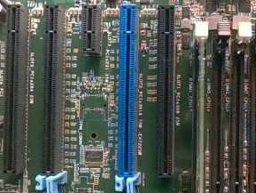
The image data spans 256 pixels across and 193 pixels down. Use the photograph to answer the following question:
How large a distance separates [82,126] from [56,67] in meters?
0.035

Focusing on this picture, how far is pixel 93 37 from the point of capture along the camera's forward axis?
190mm

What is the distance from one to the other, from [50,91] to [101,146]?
0.040 metres

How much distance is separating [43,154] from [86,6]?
0.083 metres

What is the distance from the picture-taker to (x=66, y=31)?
20.2 cm

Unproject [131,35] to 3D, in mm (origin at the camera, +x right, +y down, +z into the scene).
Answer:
(2, -32, 186)

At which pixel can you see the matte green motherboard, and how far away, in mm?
[96, 117], 199 mm

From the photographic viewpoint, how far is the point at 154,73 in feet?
0.637

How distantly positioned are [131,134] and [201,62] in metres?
0.053

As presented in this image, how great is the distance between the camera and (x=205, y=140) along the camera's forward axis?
0.187m

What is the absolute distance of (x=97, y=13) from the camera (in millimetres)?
193

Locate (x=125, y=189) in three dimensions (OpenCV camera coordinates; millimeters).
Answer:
(-1, 51, 196)

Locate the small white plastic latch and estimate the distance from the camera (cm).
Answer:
[201,28], 17.1 cm

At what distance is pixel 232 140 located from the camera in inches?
7.30

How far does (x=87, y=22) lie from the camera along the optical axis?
0.626 ft

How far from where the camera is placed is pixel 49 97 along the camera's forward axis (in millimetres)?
197
